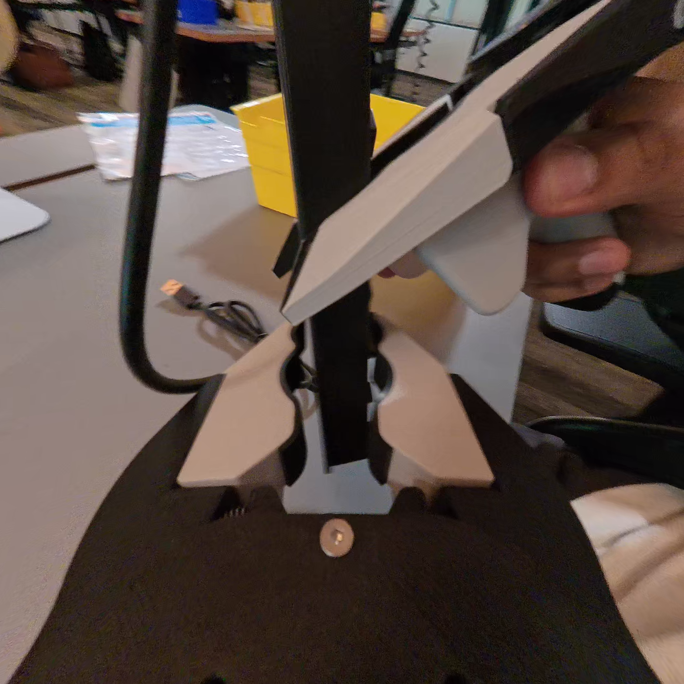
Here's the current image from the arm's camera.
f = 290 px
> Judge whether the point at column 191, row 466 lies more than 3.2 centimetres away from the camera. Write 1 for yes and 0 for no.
1
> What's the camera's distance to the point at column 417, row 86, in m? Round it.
It's 4.65 metres away.
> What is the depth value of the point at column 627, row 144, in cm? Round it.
Approximately 8 centimetres.
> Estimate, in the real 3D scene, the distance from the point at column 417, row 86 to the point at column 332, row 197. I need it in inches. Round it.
I'd say 247 inches.
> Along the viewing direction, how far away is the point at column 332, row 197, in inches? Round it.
3 inches, roughly.
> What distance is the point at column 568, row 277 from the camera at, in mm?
I'd say 119 millimetres.
